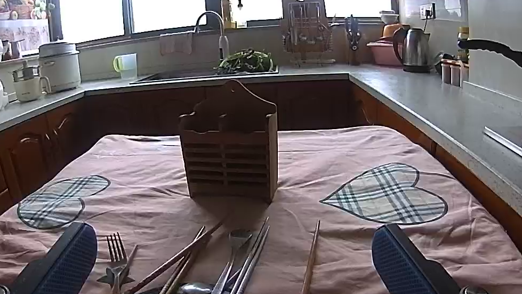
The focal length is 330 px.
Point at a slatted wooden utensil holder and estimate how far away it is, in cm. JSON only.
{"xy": [227, 136], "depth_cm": 50.0}
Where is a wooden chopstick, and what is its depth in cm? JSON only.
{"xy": [311, 262], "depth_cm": 34.8}
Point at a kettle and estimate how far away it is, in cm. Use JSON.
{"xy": [414, 40], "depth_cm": 143.4}
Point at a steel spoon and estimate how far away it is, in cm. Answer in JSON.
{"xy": [192, 291], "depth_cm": 32.0}
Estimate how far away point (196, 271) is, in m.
0.356
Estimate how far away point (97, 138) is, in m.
1.787
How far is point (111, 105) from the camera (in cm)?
172.0
